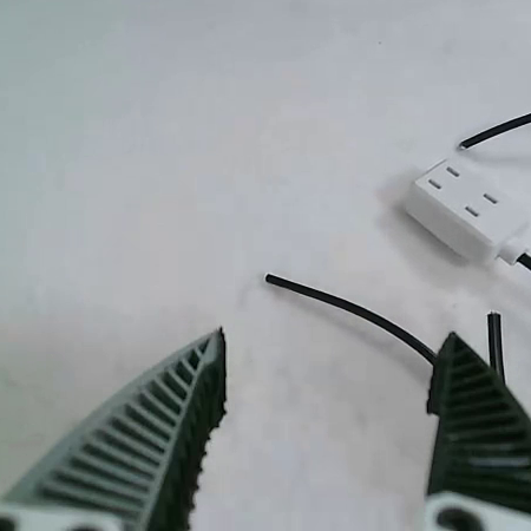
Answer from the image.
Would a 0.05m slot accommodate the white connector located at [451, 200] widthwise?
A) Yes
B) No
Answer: A)
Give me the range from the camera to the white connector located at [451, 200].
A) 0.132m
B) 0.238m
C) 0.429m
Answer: B)
